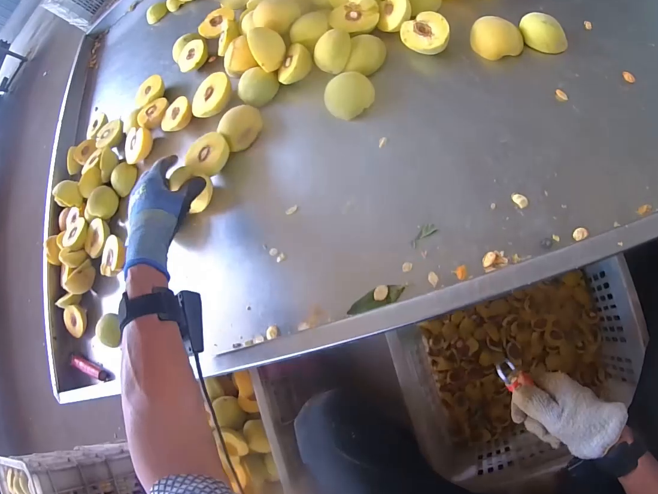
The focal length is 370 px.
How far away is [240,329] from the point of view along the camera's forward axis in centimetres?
43.1

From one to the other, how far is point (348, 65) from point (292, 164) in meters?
0.149

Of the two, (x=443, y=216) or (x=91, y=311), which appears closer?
(x=443, y=216)

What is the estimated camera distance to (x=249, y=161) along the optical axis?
0.488 meters

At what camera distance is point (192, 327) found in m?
0.363

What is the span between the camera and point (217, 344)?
43.8cm

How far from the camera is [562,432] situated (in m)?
0.294

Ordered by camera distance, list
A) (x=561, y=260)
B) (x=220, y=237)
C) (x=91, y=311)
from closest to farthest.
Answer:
1. (x=561, y=260)
2. (x=220, y=237)
3. (x=91, y=311)

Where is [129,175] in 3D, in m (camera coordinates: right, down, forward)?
(-0.356, -0.136, 0.582)

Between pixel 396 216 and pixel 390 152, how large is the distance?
7.8cm

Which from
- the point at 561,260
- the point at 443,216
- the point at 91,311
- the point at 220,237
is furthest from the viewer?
the point at 91,311

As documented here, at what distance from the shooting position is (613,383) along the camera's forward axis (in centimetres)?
45.8

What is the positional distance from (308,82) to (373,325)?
1.135ft

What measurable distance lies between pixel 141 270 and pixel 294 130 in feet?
0.861

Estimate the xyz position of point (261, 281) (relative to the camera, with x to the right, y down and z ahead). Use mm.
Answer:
(-80, 41, 432)

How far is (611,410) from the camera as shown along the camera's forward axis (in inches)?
10.59

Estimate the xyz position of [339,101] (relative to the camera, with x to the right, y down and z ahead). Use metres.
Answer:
(0.012, -0.178, 0.426)

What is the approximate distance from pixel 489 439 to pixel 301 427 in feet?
1.329

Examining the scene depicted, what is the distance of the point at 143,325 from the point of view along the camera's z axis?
29.5 centimetres

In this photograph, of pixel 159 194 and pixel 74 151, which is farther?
pixel 74 151

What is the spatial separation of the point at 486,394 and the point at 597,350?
0.747ft

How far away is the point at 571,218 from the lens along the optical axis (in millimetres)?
312

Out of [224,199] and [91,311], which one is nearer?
[224,199]
